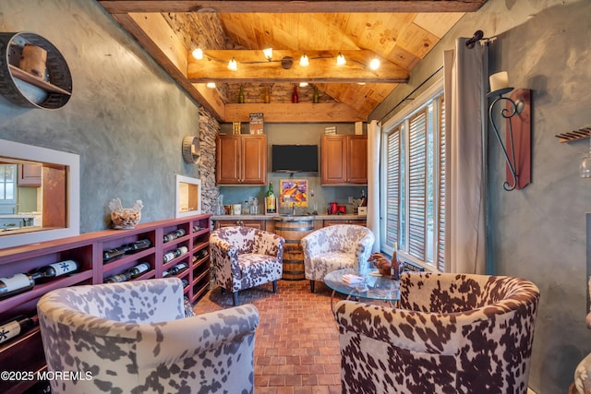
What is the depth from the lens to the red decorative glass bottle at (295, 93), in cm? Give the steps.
Edges: (295, 85), (295, 103)
True size parallel to the image plane ~ 32.8 cm
Size in pixels = 103 - 85 = 18 px
Focal length ~ 260 px
Depth = focal length * true size / size in pixels = 260 * 32.8 / 18 = 473.8 cm
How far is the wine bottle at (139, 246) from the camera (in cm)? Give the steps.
Edges: (125, 250), (151, 241)
True size parallel to the image plane ~ 22.1 cm
Size in pixels = sqrt((151 - 125)**2 + (250 - 241)**2) = 28 px
Depth = focal length * true size / size in pixels = 260 * 22.1 / 28 = 205.2 cm
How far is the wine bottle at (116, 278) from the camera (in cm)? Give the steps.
Edges: (103, 282), (128, 277)
True size parallel to the image plane ~ 18.7 cm
Size in pixels = sqrt((128 - 103)**2 + (282 - 277)**2) = 25 px
Depth = focal length * true size / size in pixels = 260 * 18.7 / 25 = 194.5 cm
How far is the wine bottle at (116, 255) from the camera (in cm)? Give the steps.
Edges: (102, 257), (126, 250)
True size parallel to the image plane ~ 17.5 cm
Size in pixels = sqrt((126 - 102)**2 + (257 - 250)**2) = 25 px
Depth = focal length * true size / size in pixels = 260 * 17.5 / 25 = 182.0 cm
